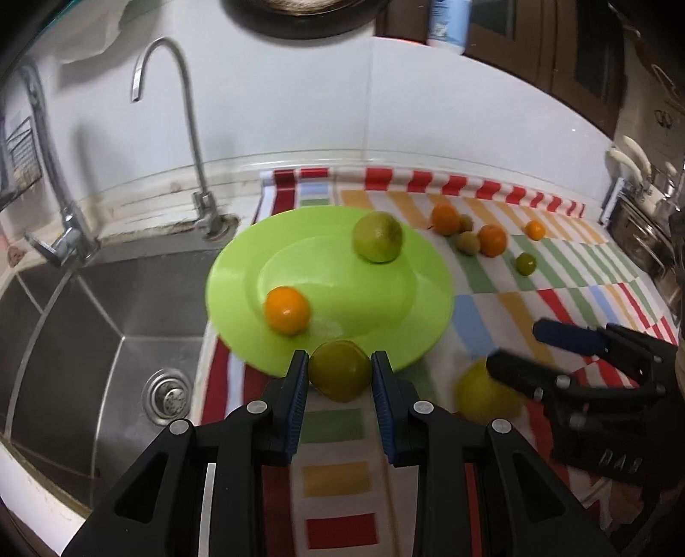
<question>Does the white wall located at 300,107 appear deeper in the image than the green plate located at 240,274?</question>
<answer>Yes</answer>
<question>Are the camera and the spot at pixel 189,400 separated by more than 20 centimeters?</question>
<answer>Yes</answer>
